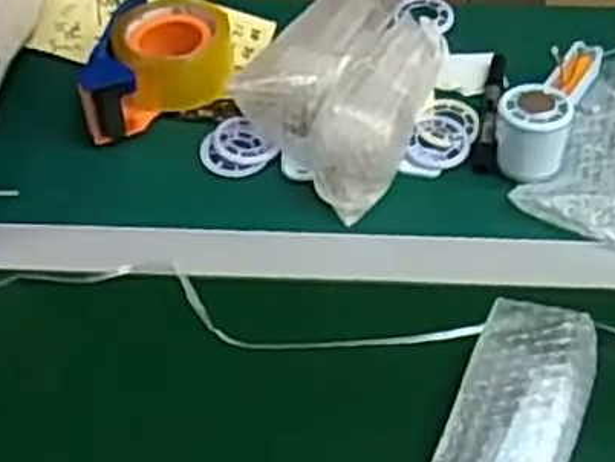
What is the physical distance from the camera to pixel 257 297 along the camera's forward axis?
0.72 meters

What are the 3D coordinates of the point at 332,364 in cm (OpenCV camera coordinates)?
(2.1, 11.3, 79.3)

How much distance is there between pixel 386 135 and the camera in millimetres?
717

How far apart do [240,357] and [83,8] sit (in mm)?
367

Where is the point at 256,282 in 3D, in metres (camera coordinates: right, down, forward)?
(-0.039, 0.039, 0.724)

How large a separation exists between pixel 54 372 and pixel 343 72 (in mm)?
330

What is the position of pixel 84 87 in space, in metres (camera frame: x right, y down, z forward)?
(-0.176, -0.112, 0.762)

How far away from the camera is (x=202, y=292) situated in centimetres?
71.4

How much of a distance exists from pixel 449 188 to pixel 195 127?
0.23 metres

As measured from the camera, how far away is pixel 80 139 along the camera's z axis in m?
0.80

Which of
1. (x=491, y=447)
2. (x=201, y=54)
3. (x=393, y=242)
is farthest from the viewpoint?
(x=201, y=54)

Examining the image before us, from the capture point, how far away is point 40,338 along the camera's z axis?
2.475 ft

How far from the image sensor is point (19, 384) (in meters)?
0.75

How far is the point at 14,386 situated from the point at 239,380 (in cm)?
17.8

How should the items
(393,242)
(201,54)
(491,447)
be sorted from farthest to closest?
(201,54) > (393,242) > (491,447)

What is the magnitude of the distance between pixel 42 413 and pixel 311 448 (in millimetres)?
220

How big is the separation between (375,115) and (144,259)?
0.21 m

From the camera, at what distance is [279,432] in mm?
786

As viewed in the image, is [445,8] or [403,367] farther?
[445,8]

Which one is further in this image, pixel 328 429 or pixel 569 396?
pixel 328 429

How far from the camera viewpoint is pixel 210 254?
71.6cm

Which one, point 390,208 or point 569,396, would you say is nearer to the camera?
point 569,396

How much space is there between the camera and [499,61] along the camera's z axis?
0.84m
